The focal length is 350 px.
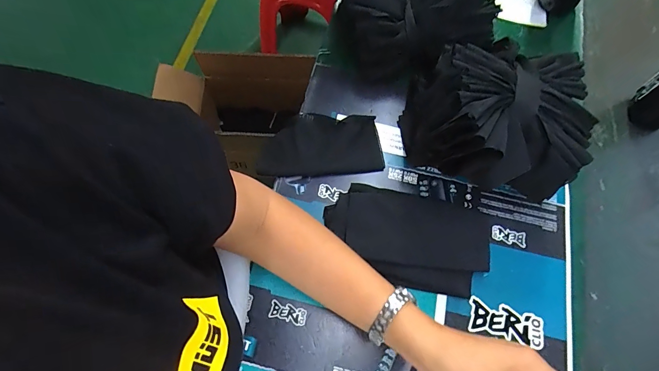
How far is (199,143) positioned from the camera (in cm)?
26.8

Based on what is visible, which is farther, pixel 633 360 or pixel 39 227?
pixel 633 360

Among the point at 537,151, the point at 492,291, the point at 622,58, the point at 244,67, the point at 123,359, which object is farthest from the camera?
the point at 244,67

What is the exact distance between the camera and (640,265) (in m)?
0.441

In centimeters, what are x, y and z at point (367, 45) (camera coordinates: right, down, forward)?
(5.1, -18.4, 46.2)

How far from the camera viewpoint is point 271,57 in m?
0.958

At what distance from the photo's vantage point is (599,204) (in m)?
0.462

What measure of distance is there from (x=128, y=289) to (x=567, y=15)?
0.671 m

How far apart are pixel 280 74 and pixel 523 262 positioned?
0.837 meters

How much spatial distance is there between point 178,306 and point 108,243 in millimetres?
65

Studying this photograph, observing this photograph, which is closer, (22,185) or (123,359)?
(22,185)

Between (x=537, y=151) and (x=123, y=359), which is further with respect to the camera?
(x=537, y=151)

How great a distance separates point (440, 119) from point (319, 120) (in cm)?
16.4

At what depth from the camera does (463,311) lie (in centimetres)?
40.7

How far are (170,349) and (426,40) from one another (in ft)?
1.383

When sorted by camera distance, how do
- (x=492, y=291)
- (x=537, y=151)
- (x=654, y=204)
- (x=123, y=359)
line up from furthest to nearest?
(x=654, y=204) → (x=492, y=291) → (x=537, y=151) → (x=123, y=359)

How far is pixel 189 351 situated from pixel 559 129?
1.311 ft

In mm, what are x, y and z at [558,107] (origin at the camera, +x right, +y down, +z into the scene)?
(246, -83, 375)

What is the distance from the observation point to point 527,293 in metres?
0.415

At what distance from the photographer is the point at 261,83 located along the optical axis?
1.078m

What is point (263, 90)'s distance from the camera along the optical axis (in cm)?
110.4

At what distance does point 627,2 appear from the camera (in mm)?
567

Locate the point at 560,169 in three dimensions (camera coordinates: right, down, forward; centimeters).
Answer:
(25.1, -1.7, 38.0)
